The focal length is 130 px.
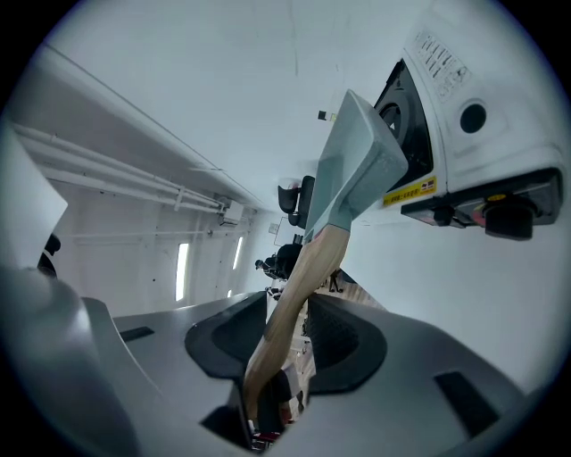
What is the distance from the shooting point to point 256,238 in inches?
215.50

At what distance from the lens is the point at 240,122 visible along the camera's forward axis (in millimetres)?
688

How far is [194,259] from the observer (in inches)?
136.55

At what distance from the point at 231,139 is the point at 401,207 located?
46.54 inches

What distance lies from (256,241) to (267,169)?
14.321 ft

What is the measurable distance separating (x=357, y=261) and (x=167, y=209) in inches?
137.27

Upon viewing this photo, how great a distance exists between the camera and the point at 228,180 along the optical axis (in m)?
2.23

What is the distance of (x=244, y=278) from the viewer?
5238mm

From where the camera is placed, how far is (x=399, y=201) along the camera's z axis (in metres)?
0.13

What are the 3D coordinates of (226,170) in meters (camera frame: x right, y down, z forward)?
(-0.872, -0.815, 1.742)

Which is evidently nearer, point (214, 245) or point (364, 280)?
point (364, 280)

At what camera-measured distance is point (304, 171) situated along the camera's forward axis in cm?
121.6

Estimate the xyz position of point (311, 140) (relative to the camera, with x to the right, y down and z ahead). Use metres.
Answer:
(0.153, -0.539, 0.737)

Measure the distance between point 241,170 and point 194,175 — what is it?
4.745 ft

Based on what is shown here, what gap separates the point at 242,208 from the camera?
14.309 ft

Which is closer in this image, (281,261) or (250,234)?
(281,261)
